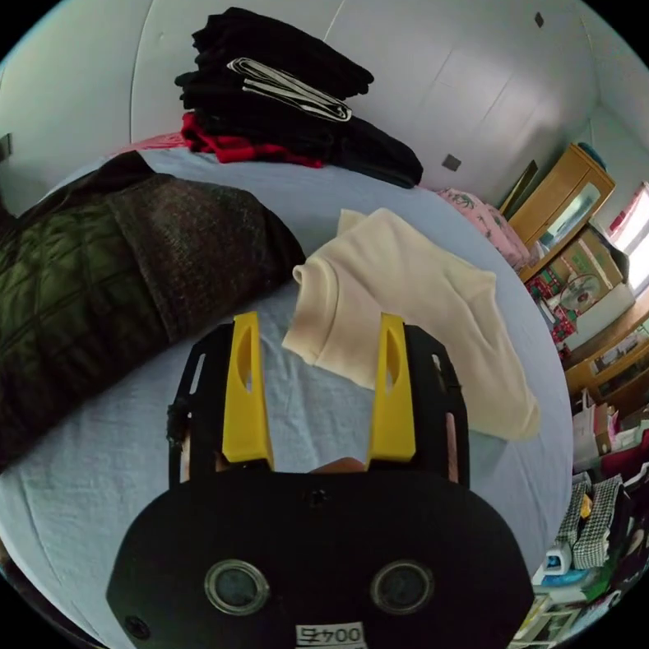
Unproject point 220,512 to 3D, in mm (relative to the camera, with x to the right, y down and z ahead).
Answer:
(-25, 44, 40)

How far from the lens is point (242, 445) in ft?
0.201

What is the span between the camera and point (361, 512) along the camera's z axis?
0.041 metres

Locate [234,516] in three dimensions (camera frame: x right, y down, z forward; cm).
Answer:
(-2.1, 4.4, 3.9)

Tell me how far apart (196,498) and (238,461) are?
0.059 feet

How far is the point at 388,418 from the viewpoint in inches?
2.74

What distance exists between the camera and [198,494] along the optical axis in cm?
4.2

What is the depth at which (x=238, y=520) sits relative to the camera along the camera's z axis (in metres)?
0.038

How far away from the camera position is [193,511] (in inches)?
1.52

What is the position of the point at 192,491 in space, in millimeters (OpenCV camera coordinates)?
(-33, 42, 43)

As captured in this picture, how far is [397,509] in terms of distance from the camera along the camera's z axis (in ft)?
0.136

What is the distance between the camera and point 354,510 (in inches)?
1.65

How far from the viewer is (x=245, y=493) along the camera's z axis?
1.74 inches
